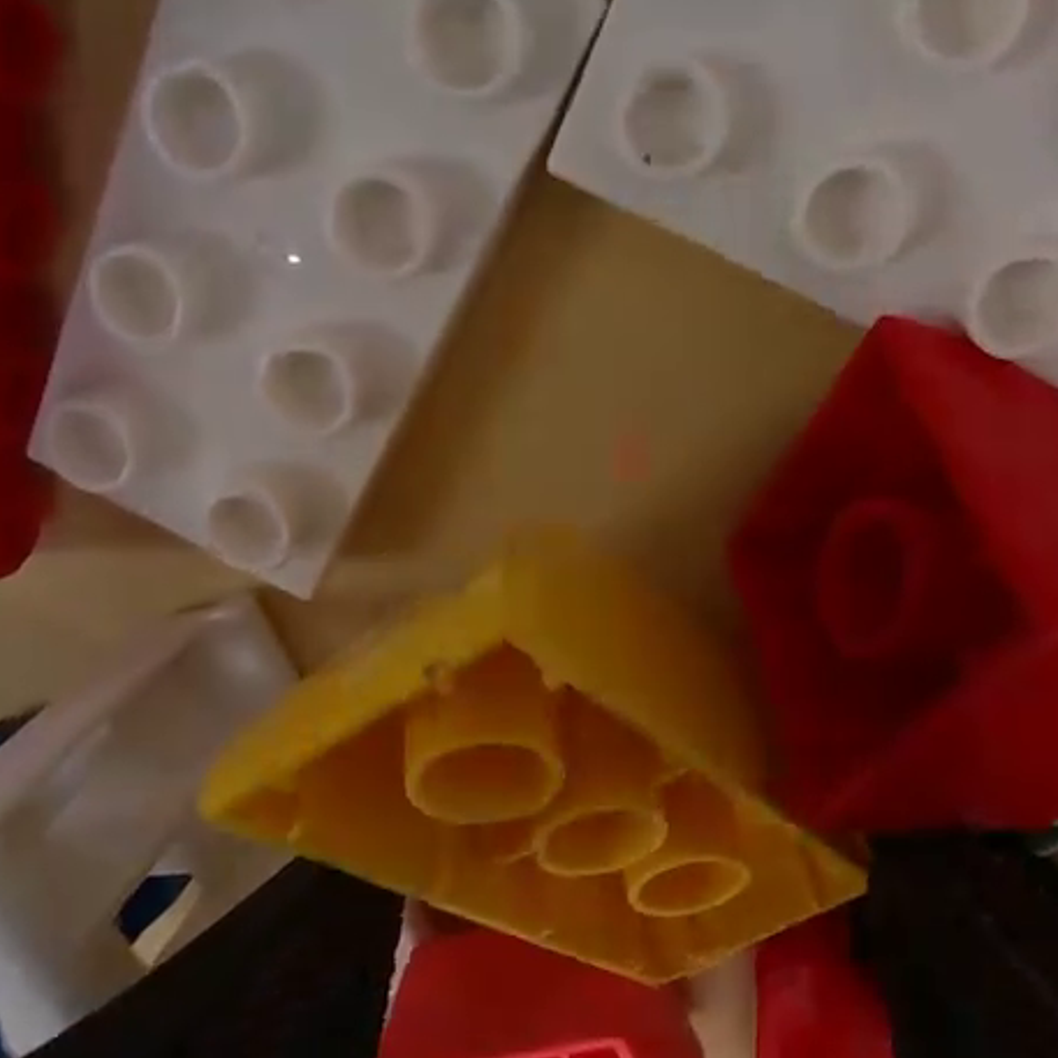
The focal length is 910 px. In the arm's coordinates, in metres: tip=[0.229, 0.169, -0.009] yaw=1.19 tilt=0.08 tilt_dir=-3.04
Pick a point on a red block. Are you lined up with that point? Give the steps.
Red block: pixel (996, 686)
Where the gripper would land: (638, 855)
Gap right in the picture ≈ 0.026 m
Gap up in the picture ≈ 0.033 m
Picture right, in the arm's axes = (cos(yaw), sin(yaw)) = (cos(1.19), sin(1.19)) = (0.372, 0.928)
Picture up, in the arm's axes = (-sin(yaw), cos(yaw)) = (-0.928, 0.372)
Move = gap right × picture right + gap up × picture up = 0.026 × (0.372, 0.928) + 0.033 × (-0.928, 0.372) = (-0.021, 0.036) m
Goal = tip + move = (0.229, 0.169) + (-0.021, 0.036) = (0.208, 0.205) m
Distance to move = √((-0.021)² + 0.036²) = 0.042 m
Lined up (within 0.02 m)? 0.042 ≥ 0.02, so no
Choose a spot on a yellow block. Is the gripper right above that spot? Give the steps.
Yellow block: pixel (533, 760)
Where the gripper would land: (638, 855)
Gap right in the picture ≈ -0.009 m
Gap up in the picture ≈ 0.022 m
Picture right, in the arm's axes = (cos(yaw), sin(yaw)) = (cos(1.19), sin(1.19)) = (0.372, 0.928)
Picture up, in the arm's axes = (-sin(yaw), cos(yaw)) = (-0.928, 0.372)
Move = gap right × picture right + gap up × picture up = -0.009 × (0.372, 0.928) + 0.022 × (-0.928, 0.372) = (-0.024, 0.000) m
Goal = tip + move = (0.229, 0.169) + (-0.024, 0.000) = (0.205, 0.169) m
Distance to move = √((-0.024)² + 0.000²) = 0.024 m
Lined up (within 0.02 m)? 0.024 ≥ 0.02, so no
